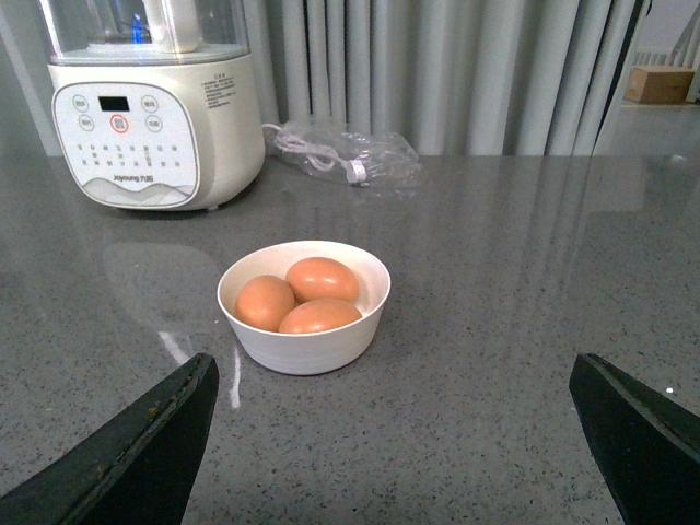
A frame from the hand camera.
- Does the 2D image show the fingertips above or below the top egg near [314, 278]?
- below
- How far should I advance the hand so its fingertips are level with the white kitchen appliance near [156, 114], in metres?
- 0.366 metres
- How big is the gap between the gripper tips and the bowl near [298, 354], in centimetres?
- 16.9 centimetres
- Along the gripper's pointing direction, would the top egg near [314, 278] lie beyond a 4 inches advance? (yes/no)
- yes
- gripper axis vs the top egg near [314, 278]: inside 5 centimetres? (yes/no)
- no
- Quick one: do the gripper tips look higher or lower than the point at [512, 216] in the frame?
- lower
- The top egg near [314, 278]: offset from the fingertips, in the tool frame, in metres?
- left by 0.035 metres, then down by 0.094 metres, then forward by 0.193 metres
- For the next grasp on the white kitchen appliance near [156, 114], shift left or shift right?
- left
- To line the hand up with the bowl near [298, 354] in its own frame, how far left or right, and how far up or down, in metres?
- left by 0.040 metres, then down by 0.107 metres
